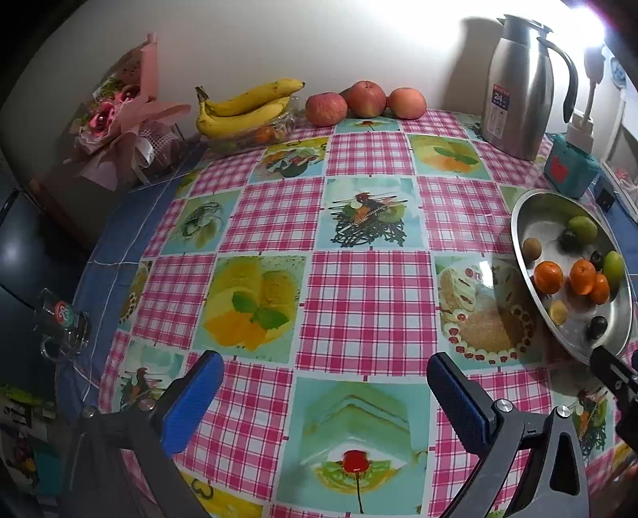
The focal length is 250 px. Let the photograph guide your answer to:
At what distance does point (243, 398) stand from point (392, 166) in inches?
13.54

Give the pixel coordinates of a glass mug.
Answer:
[63,323]

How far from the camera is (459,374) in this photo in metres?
0.085

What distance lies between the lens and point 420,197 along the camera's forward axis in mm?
281

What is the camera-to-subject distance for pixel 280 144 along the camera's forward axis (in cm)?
40.4

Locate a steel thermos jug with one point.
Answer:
(518, 91)

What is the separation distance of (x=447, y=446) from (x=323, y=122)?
0.512 m

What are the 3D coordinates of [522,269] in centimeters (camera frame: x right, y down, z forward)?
(19.1, -1.1, 17.7)

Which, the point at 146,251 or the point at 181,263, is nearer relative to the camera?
the point at 181,263

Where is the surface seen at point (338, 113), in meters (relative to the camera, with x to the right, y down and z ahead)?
(0.028, -0.315, 0.382)

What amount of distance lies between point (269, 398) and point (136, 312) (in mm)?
246

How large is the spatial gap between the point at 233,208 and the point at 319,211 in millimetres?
134

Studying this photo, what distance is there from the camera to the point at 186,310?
0.265 m

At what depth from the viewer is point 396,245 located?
0.254 meters

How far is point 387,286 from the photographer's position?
23.5 centimetres

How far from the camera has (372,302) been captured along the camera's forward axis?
23.0cm

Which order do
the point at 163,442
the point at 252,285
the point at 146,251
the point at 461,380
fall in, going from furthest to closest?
1. the point at 146,251
2. the point at 252,285
3. the point at 461,380
4. the point at 163,442

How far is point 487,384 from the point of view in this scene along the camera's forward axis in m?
0.169

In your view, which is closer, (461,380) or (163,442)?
(163,442)

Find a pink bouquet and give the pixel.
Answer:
(119, 111)
